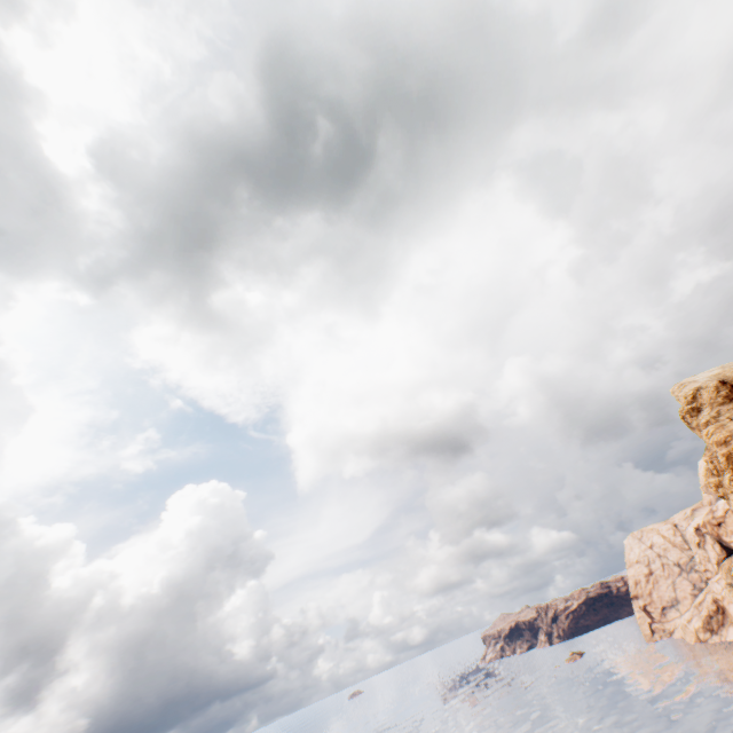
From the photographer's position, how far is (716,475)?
48.8 meters

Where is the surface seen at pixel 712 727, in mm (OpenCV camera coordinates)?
(56069, 58478, 59312)

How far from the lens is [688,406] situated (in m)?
56.0

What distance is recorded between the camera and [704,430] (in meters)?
50.9

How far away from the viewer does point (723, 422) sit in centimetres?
4981

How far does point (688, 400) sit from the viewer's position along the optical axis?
56.1m

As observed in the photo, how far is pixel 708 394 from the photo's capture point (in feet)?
177

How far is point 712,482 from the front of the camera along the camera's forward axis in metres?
49.4

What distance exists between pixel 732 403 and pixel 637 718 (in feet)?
222

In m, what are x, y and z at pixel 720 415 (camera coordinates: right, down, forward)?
(49.96, 6.86, 51.66)

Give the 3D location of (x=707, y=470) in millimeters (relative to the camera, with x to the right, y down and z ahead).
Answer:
(47298, 14388, 50875)

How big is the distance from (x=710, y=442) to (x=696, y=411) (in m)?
7.32

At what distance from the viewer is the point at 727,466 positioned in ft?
144

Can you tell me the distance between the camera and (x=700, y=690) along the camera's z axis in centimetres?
7275
